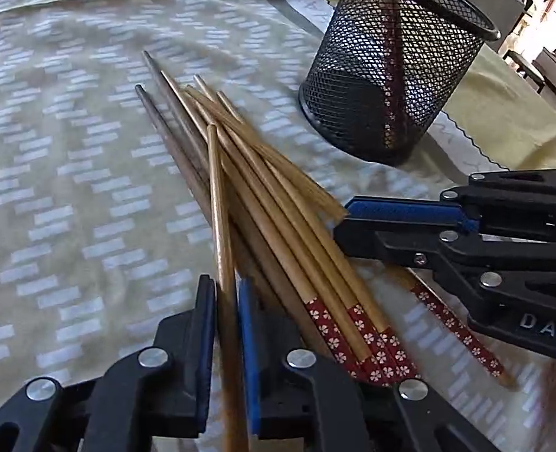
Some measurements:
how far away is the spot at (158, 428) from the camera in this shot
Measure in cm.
around 6.7 cm

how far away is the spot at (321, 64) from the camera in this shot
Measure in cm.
around 18.9 cm

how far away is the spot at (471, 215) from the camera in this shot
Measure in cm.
around 14.0 cm

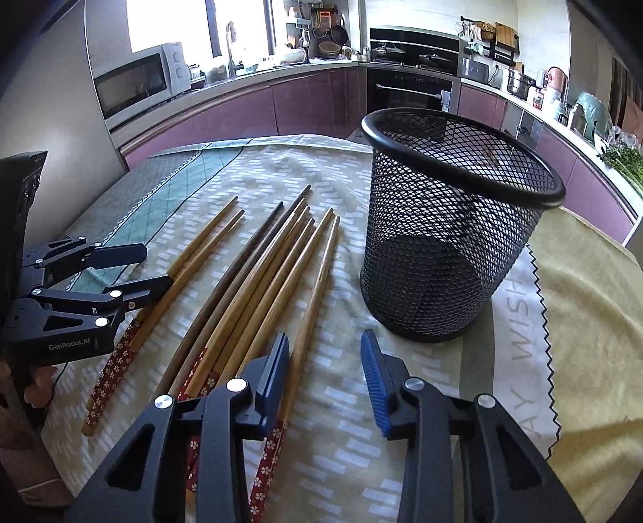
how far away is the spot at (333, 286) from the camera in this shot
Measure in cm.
around 15.1 cm

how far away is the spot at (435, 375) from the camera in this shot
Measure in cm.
around 11.1 cm

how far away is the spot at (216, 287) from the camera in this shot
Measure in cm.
around 15.2 cm

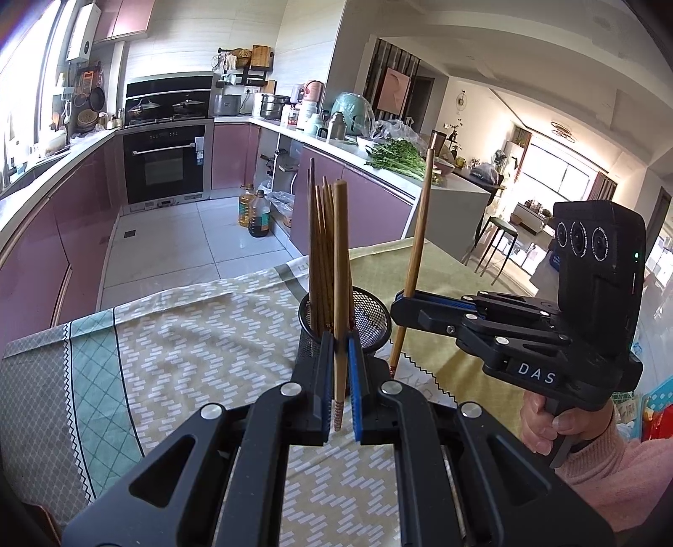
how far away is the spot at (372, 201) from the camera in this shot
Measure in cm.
around 96.9 cm

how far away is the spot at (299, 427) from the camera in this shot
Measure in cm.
around 6.7 cm

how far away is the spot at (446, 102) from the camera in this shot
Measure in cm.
around 361.3 cm

